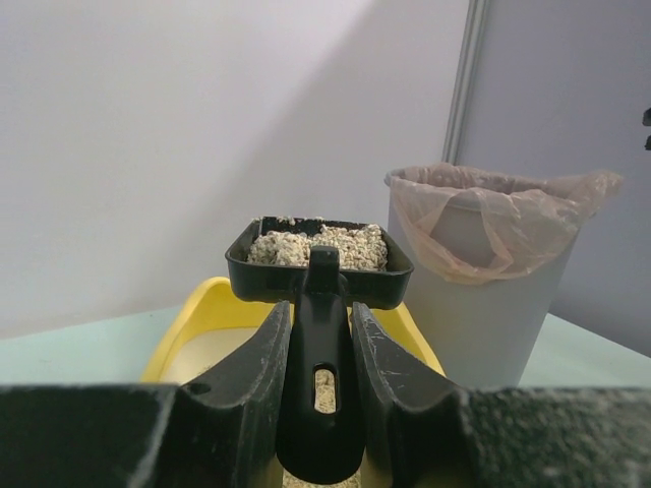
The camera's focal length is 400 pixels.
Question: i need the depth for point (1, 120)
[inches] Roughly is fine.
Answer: ~19 inches

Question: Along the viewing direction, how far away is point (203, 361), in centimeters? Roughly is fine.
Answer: ~46 centimeters

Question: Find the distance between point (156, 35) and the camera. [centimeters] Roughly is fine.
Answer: ~55 centimeters

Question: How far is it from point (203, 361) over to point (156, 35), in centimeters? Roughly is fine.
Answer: ~45 centimeters

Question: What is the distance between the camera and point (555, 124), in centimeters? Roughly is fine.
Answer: ~80 centimeters

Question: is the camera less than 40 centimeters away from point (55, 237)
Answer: No

